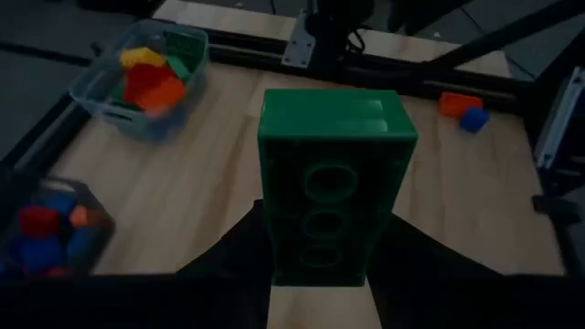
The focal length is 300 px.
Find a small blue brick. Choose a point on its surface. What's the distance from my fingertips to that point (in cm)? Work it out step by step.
Where the fingertips would meet: at (322, 219), depth ≈ 11.0 cm
Small blue brick: at (476, 117), depth ≈ 47.7 cm
Forward = object depth - fingertip depth = 47.7 - 11.0 = 36.7 cm
Right of the fingertips ≈ 28.6 cm
Down from the fingertips ≈ -10.0 cm
Straight-line distance = √(forward² + right² + down²) = √(36.7² + 28.6² + (-10.0)²) = 47.6 cm
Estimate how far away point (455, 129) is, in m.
0.496
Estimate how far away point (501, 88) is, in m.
0.530
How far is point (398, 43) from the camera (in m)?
0.608
